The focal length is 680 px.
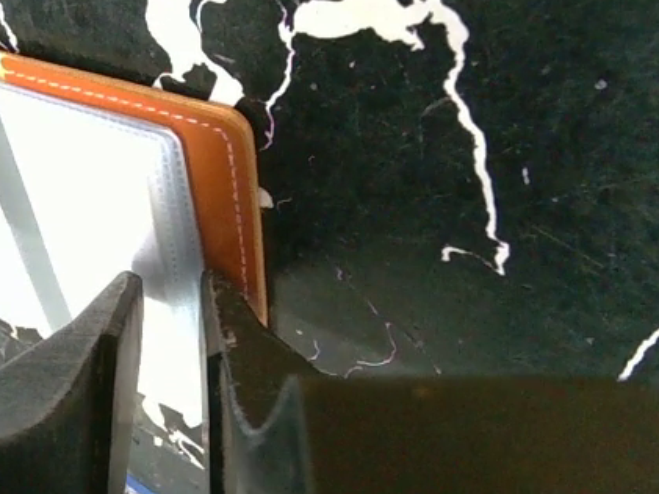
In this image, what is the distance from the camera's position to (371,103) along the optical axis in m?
0.103

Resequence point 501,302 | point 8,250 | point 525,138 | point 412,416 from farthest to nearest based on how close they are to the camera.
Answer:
1. point 8,250
2. point 501,302
3. point 525,138
4. point 412,416

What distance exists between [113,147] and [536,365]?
0.280 ft

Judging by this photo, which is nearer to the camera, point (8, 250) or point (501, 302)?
point (501, 302)

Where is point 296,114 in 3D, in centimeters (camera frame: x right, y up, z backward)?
(-0.6, 2.2, -11.1)

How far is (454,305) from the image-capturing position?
12.4 centimetres

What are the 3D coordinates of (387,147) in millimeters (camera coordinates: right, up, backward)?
(8, 15, -107)

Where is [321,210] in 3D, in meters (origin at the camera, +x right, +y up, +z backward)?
(-0.002, 0.007, -0.123)

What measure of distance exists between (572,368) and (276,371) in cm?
5.7

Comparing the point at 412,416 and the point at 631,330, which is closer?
the point at 412,416

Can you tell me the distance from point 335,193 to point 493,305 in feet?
0.105

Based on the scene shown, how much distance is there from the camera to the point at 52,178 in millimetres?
142

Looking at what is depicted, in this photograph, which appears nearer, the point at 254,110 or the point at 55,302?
the point at 254,110

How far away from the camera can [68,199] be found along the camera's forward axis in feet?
0.477

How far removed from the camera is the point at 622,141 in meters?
0.090

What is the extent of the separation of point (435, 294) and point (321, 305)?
0.027 meters

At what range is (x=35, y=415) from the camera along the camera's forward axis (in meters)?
0.066

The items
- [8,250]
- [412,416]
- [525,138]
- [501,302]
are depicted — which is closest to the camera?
[412,416]

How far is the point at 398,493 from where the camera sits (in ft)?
0.106

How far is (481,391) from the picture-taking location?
0.036 metres

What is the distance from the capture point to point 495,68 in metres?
0.091

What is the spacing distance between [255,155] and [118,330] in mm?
40

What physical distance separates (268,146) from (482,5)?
0.045m
